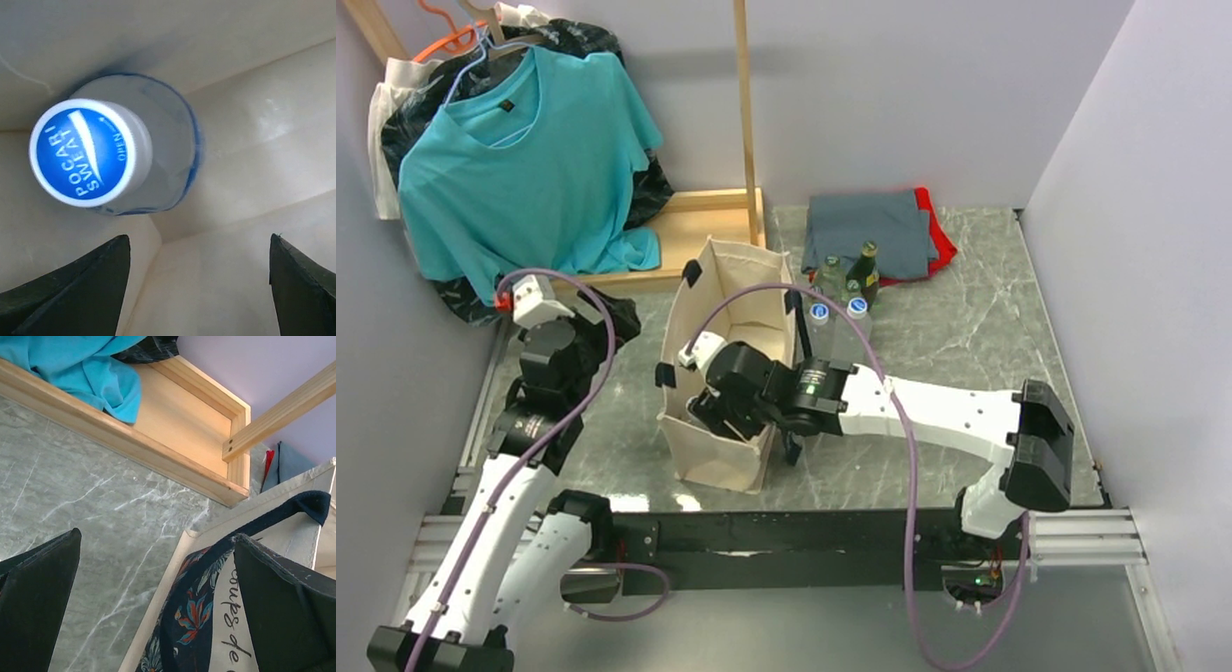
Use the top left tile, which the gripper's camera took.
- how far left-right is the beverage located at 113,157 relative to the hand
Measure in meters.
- Left by 0.020 m
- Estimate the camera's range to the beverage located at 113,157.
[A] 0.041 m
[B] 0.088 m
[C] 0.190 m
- B
